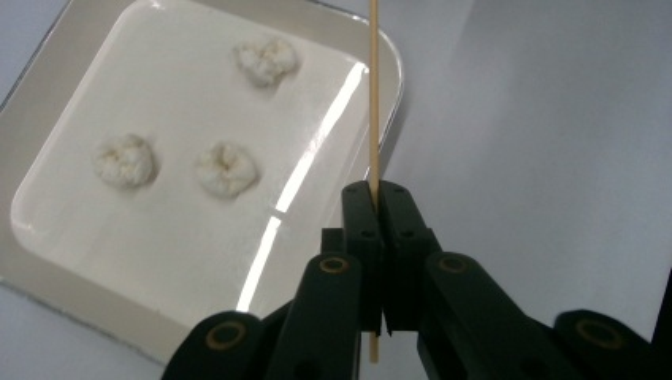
Camera distance of the white tray @ (49, 119), in inches?
6.1 in
Tell me the distance between the camera and point (27, 312). Use inches.
5.7 in
What distance separates point (210, 64) from the camera, in inches?
6.2 in
Tell me how far into the scene point (631, 239) sits, measured from the camera. Use inches.
5.3 in
Estimate depth: point (427, 117). Use inches.
5.9 in
Next, the distance between the white tray @ (49, 119) and point (27, 312). Use inches.
3.3 in
